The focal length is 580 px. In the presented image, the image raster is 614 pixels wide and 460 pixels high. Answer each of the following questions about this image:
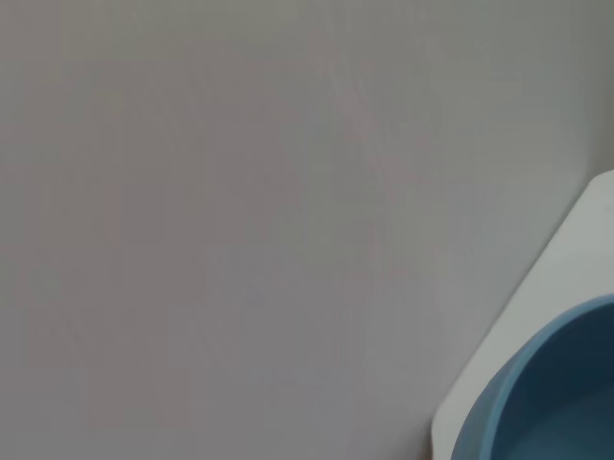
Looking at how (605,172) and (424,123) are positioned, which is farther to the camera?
(605,172)

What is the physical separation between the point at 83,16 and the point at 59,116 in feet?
0.143

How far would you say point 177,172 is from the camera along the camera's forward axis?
0.283 metres

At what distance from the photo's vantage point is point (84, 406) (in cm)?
25.6

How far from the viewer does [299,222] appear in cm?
34.0

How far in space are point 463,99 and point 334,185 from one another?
0.160m

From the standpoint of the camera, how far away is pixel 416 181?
1.369 ft

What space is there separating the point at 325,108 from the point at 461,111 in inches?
5.97

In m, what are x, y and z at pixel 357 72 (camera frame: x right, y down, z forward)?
(0.036, -0.101, 0.368)

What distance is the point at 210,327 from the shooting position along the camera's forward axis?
11.78 inches

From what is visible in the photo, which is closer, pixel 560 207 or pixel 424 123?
pixel 424 123

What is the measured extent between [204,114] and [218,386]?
0.458ft

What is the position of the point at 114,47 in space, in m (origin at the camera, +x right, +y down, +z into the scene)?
(-0.082, -0.081, 0.259)

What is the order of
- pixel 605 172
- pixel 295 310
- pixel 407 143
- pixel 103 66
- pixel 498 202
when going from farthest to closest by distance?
1. pixel 605 172
2. pixel 498 202
3. pixel 407 143
4. pixel 295 310
5. pixel 103 66

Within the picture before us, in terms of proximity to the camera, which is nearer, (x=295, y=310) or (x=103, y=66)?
(x=103, y=66)

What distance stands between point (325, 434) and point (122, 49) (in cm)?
24.7

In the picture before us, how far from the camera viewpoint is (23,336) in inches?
9.37

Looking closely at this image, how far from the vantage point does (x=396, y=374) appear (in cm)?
40.8

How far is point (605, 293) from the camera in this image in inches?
18.90

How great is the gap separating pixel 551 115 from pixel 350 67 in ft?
0.934

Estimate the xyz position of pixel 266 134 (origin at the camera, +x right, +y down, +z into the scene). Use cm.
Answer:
(-1.9, -5.4, 31.9)

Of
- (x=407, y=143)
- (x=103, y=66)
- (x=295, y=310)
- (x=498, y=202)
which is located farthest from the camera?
(x=498, y=202)

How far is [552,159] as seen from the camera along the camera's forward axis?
565mm
